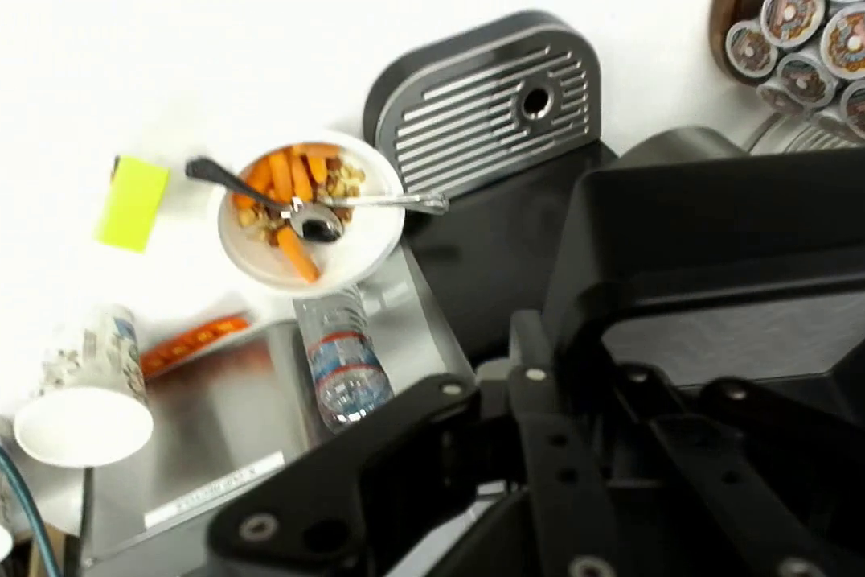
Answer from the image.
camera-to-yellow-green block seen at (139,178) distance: 39.7cm
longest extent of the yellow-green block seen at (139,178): 6.1cm
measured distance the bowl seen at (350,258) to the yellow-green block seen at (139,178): 19.3cm
